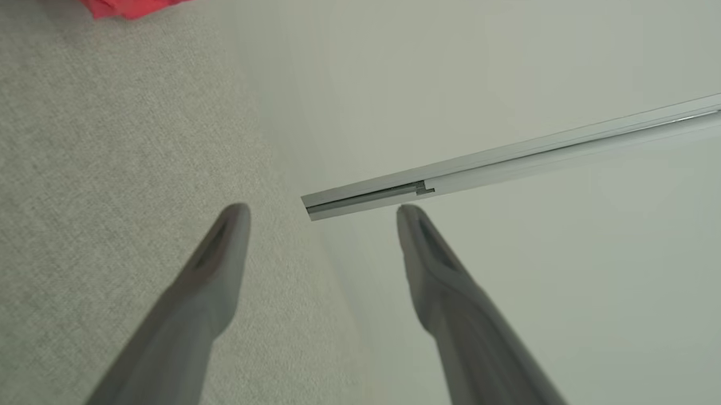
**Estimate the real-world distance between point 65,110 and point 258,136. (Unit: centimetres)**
20.7 centimeters

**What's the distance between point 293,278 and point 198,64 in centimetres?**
19.8 centimeters

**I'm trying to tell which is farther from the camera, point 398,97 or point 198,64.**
Point 398,97

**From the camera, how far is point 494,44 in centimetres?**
63.6 centimeters

